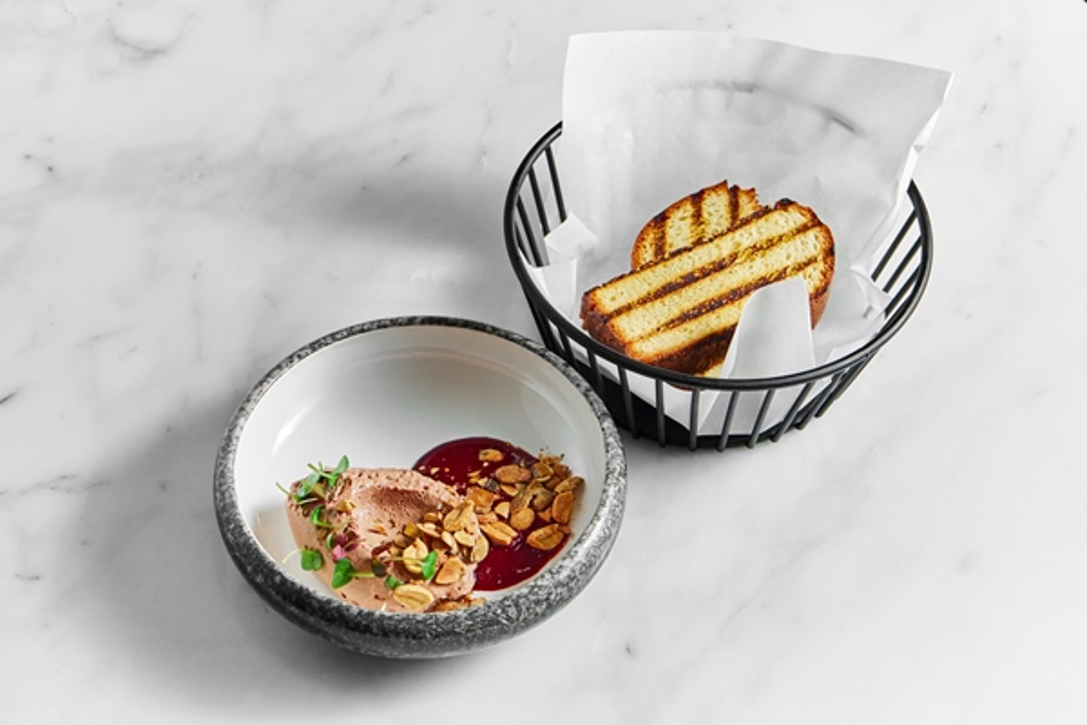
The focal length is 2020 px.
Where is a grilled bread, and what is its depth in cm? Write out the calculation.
Location: (709, 289)
Opposite edges: (598, 339), (830, 234)
Size in the image = sqrt((830 - 598)^2 + (339 - 234)^2) = 255 px
Actual size: about 12.1 cm
Depth = focal length * actual size / size in the image = 2020 * 12.1 / 255 = 95.9 cm
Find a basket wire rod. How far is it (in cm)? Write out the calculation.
Location: (555, 183)
Opposite edges: (548, 145), (564, 220)
Size in the image = sqrt((564 - 548)^2 + (220 - 145)^2) = 77 px
Actual size: about 3.9 cm
Depth = focal length * actual size / size in the image = 2020 * 3.9 / 77 = 102.3 cm
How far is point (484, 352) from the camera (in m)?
0.932
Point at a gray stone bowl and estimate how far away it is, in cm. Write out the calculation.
Location: (399, 426)
Opposite edges: (214, 484), (620, 444)
Size in the image = sqrt((620 - 214)^2 + (484 - 444)^2) = 408 px
Actual size: about 18.5 cm
Depth = focal length * actual size / size in the image = 2020 * 18.5 / 408 = 91.6 cm
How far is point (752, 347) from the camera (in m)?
0.897
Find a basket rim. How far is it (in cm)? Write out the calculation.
Location: (698, 379)
Opposite edges: (513, 267), (897, 328)
Size in the image = sqrt((897 - 513)^2 + (328 - 267)^2) = 389 px
Actual size: about 17.0 cm
Depth = focal length * actual size / size in the image = 2020 * 17.0 / 389 = 88.3 cm
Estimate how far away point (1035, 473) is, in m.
0.945
